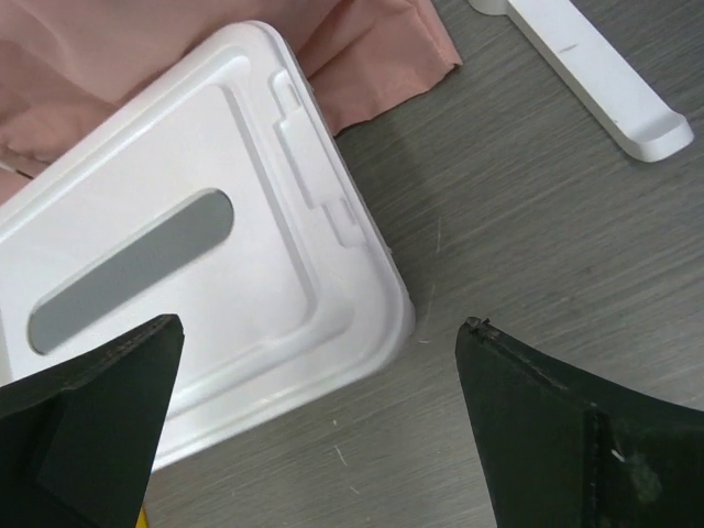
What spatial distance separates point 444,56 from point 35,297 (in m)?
0.33

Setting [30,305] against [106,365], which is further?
[30,305]

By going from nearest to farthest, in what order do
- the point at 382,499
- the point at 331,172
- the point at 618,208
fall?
the point at 331,172
the point at 618,208
the point at 382,499

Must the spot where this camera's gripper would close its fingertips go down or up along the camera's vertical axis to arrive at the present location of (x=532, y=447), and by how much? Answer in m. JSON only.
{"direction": "down", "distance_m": 0.017}

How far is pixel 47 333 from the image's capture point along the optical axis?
0.938 ft

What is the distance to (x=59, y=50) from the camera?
255 millimetres

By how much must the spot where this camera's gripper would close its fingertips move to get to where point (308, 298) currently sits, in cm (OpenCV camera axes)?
(-0.9, -0.3, 7.9)

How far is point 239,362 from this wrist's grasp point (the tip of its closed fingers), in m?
0.10

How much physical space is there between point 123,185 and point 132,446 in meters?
0.21

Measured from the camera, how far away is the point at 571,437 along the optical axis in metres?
0.08

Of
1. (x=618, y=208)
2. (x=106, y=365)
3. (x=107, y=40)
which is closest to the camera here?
(x=106, y=365)

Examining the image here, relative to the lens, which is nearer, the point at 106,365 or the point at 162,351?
the point at 106,365

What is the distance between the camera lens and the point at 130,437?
10.9 centimetres

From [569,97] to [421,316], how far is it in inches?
7.40

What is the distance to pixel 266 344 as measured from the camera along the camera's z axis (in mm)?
232

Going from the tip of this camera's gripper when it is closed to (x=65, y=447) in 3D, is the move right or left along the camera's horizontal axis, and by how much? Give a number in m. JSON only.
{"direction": "left", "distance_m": 0.039}

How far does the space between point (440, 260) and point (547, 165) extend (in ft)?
0.33

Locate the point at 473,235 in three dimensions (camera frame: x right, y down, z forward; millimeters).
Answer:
(89, -21, 356)

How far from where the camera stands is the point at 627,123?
313mm

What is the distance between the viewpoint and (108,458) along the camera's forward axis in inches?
3.86

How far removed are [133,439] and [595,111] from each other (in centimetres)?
34.0

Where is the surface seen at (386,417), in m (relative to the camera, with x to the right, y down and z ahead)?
(0.026, 0.115, 0.358)

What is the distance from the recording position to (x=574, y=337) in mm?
322

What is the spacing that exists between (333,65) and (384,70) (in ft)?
0.15

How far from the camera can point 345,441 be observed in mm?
366

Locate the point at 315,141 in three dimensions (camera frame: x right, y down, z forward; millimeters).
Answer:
(-19, -62, 240)

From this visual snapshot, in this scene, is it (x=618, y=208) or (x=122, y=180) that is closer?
(x=122, y=180)
